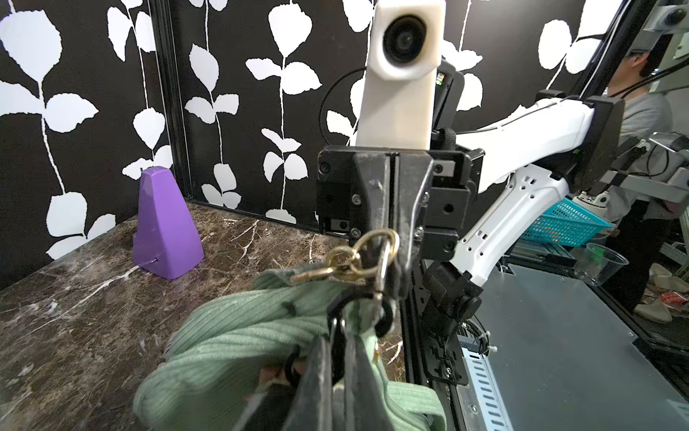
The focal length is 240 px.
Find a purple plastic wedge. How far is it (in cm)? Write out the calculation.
Pixel: (168, 250)
Edges: (139, 184), (178, 277)
Span in the image = √((178 - 139)² + (277 - 184)²) = 101 px
Physical span ≈ 18.3 cm
Depth = focal length × physical span / span in the image = 240 × 18.3 / 101 = 43.5 cm
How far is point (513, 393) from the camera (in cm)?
40.9
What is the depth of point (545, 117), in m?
0.293
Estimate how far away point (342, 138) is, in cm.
67.8
